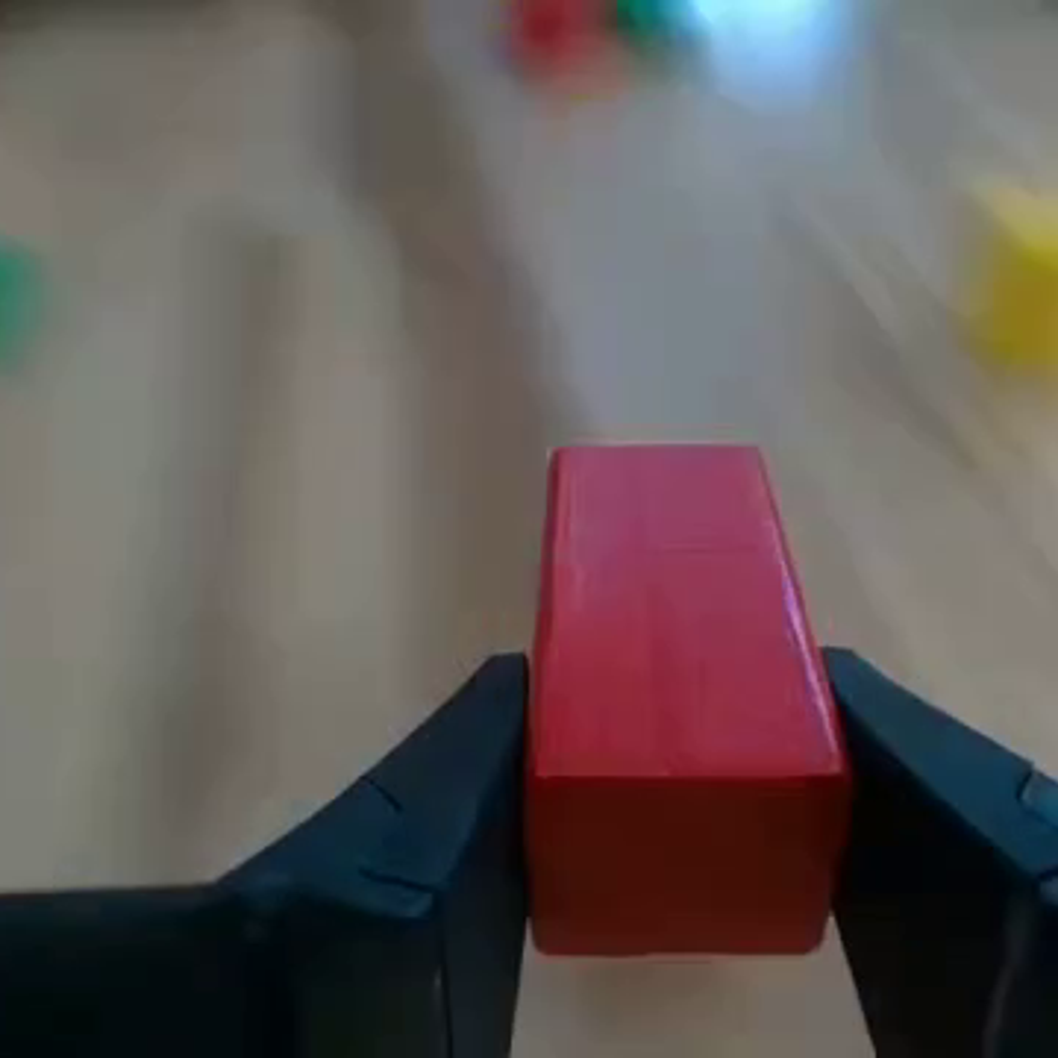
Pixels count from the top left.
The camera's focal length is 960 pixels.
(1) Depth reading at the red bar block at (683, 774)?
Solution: 3.2 inches
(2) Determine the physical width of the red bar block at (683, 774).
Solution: 1.1 inches
